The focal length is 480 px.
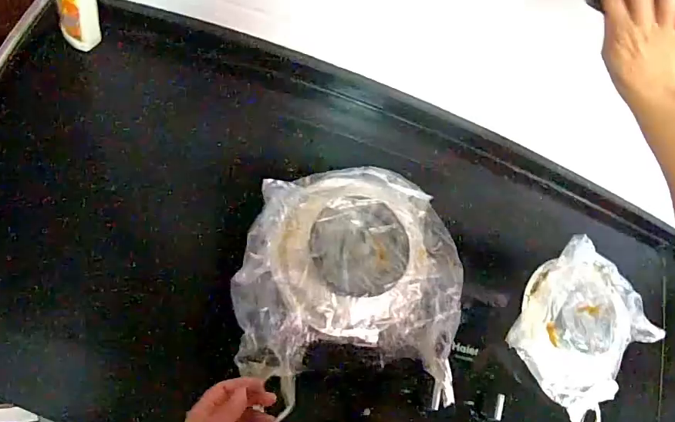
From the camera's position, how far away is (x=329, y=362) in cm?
61.7

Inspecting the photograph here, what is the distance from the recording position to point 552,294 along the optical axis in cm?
67.6

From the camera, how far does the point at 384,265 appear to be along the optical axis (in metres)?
0.621

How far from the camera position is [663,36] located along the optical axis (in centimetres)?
30.9

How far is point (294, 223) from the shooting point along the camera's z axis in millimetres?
618

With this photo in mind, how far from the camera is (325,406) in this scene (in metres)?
0.649

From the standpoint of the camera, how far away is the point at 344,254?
601 millimetres

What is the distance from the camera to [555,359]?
65.3 centimetres
